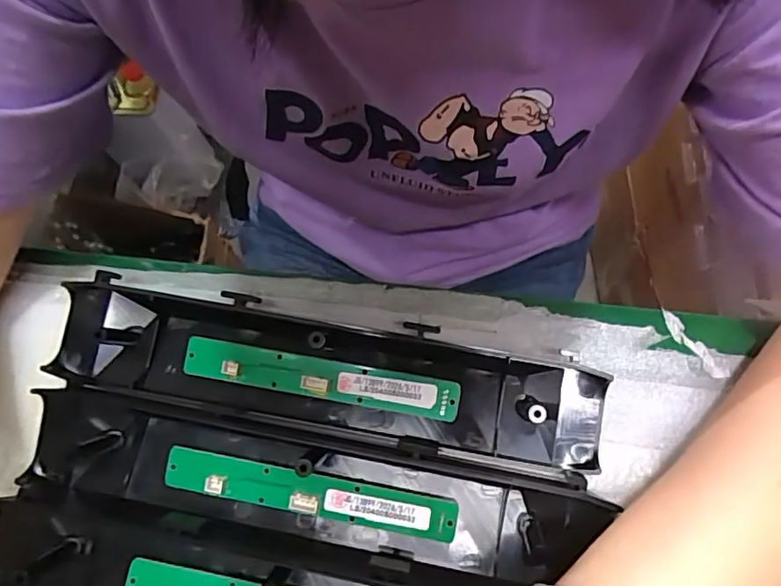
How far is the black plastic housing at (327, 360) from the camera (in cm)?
28.1
